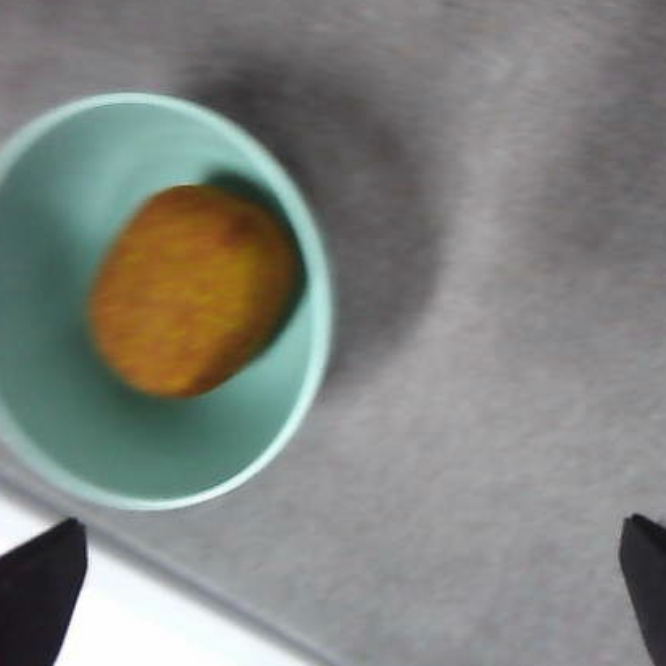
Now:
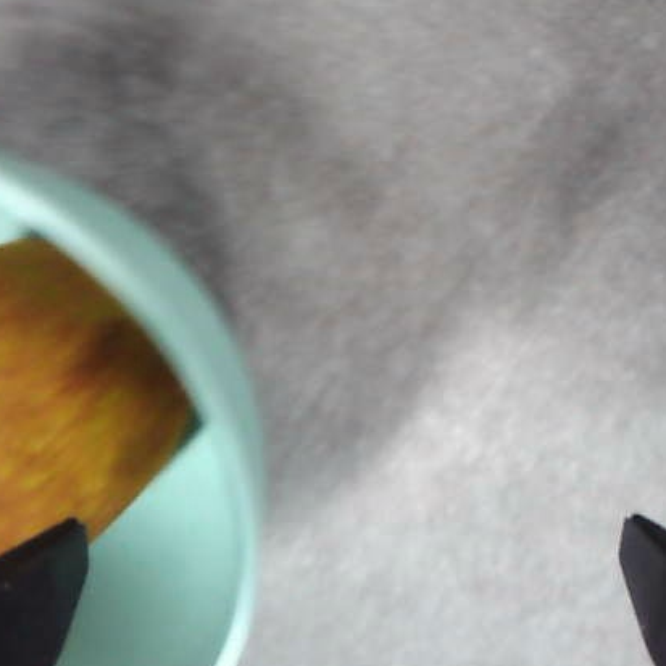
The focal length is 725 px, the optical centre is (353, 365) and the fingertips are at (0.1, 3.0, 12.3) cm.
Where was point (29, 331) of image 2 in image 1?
[205, 213]
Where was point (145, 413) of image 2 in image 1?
[268, 264]
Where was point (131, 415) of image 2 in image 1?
[259, 262]
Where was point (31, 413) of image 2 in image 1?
[203, 258]
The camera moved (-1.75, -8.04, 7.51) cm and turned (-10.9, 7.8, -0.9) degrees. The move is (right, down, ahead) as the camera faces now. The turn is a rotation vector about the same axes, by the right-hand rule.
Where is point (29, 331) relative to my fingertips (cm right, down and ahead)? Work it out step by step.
In image 1: (205, 213)
Lens distortion: small
Without the rotation = (205, 213) rotated by (10.9, -7.8, 0.9) degrees = (89, 48)
Parallax in y = 48 - 331 = -283 px
Pixels from centre = 48 - 365 = -317 px
Depth = (focal length * move down - pixels from centre * move ahead) / parallax = (725 * (-8.04) - (-317) * 7.51) / (-283) = (-5829 - (-2380.67)) / (-283) = -3448.33 / (-283) = 12.2 cm
Right of the camera = (x - centre x) * depth / focal length = (29 - 353) * 12.2 / 725 = -5.5 cm
Down from the camera = (y - centre y) * depth / focal length = (331 - 365) * 12.2 / 725 = -0.6 cm
From the fingertips = (right, down, depth) - fingertips = (-5.5, -0.6, 12.2) - (0.1, 3.0, 12.3) = (-5.6, -3.6, -0.1) cm
Is that point where the fingertips would close? no
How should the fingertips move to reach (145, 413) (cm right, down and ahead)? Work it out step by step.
In image 1: (268, 264)
Lens distortion: small
Without the rotation = (268, 264) rotated by (10.9, -7.8, 0.9) degrees = (162, 111)
Parallax in y = 111 - 413 = -302 px
Pixels from centre = 111 - 365 = -254 px
Depth = (focal length * move down - pixels from centre * move ahead) / parallax = (725 * (-8.04) - (-254) * 7.51) / (-302) = (-5829 - (-1907.54)) / (-302) = -3921.46 / (-302) = 13.0 cm
Right of the camera = (x - centre x) * depth / focal length = (145 - 353) * 13.0 / 725 = -3.7 cm
Down from the camera = (y - centre y) * depth / focal length = (413 - 365) * 13.0 / 725 = 0.9 cm
From the fingertips = (right, down, depth) - fingertips = (-3.7, 0.9, 13.0) - (0.1, 3.0, 12.3) = (-3.8, -2.1, 0.7) cm
Is that point where the fingertips would close? maybe
